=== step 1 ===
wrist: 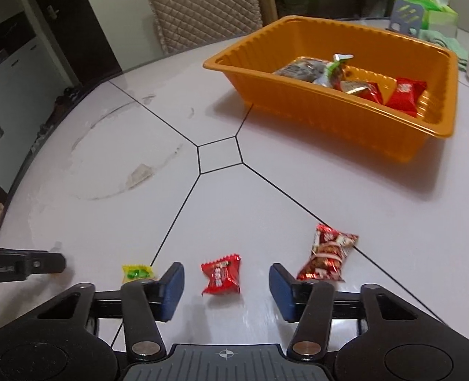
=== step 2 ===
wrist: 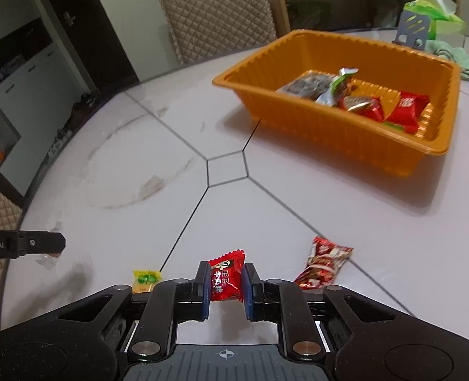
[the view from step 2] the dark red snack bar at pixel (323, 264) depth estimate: 19.8 cm
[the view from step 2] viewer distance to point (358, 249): 21.4 cm
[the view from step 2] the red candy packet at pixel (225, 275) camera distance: 13.2 cm
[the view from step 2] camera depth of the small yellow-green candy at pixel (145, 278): 23.2 cm
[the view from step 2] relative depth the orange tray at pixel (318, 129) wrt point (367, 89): -7.2 cm
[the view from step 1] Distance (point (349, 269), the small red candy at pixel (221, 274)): 9.7 cm
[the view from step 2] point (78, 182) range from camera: 39.0 cm
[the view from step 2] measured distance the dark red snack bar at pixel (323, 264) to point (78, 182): 37.8 cm
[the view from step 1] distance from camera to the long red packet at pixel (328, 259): 18.2 cm
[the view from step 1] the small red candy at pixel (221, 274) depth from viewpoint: 18.7 cm
